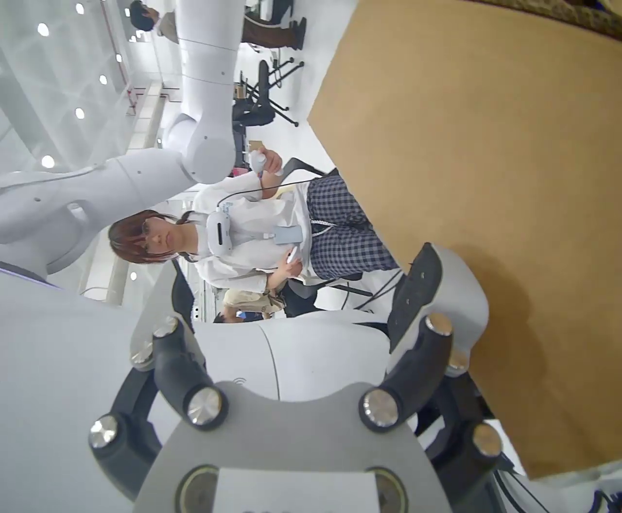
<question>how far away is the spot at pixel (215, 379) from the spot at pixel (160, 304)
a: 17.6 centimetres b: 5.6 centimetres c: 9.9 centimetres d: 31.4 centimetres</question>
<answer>a: 17.6 centimetres</answer>
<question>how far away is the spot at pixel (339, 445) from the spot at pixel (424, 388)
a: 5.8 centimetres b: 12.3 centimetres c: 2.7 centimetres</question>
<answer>c: 2.7 centimetres</answer>
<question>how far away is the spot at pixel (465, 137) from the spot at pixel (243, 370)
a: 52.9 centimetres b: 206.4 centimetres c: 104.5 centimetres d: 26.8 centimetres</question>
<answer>d: 26.8 centimetres</answer>
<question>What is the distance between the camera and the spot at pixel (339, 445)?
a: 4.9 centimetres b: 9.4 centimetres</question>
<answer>a: 4.9 centimetres</answer>
